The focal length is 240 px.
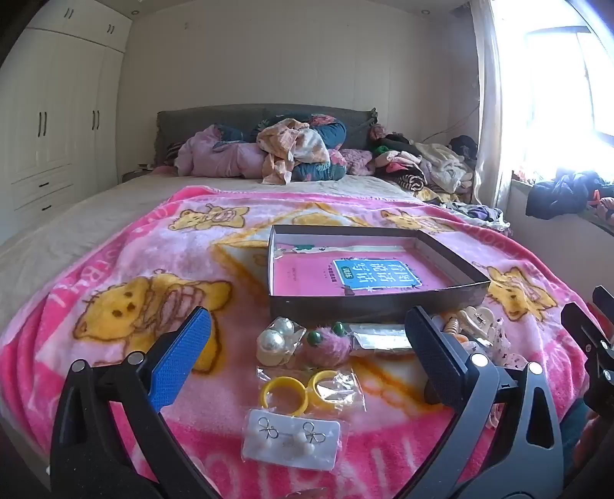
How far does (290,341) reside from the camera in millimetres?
191

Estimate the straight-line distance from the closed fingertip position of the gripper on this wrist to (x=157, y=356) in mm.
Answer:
84

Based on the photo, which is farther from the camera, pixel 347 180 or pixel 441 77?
pixel 441 77

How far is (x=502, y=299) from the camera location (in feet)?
0.893

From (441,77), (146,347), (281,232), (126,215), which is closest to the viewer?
(146,347)

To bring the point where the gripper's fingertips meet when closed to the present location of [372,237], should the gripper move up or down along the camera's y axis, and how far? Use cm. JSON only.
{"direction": "up", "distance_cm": 5.0}

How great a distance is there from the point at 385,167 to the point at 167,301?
181.4 cm

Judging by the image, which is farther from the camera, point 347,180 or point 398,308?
point 347,180

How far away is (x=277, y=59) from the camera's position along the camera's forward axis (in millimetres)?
1827

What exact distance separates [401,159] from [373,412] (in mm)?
1789

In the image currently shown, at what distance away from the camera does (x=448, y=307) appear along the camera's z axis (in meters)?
0.258

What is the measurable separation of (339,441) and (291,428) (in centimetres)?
3.9

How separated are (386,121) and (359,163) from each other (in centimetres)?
93.1

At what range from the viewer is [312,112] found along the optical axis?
1947mm

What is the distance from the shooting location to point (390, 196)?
3.408 feet

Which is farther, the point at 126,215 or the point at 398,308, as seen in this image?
the point at 126,215

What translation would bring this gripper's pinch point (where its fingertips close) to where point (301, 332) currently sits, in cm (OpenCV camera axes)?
(-0.4, 4.2, 6.9)

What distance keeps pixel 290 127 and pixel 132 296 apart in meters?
1.333

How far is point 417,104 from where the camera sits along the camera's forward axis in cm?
206.1

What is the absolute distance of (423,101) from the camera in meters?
2.041

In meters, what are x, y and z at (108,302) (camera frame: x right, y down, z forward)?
(-0.256, 0.074, 0.218)

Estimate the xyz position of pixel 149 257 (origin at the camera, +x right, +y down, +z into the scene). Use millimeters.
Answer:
(-271, 22, 343)

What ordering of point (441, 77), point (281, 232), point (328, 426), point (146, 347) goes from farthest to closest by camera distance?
point (441, 77)
point (281, 232)
point (146, 347)
point (328, 426)

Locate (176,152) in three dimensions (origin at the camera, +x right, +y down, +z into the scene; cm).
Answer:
(-114.2, -80.9, 173.5)

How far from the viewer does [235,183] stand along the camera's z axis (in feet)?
3.820

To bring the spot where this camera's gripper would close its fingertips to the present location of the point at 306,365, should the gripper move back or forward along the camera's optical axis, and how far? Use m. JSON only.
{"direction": "forward", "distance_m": 0.057}

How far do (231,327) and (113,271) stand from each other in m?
0.255
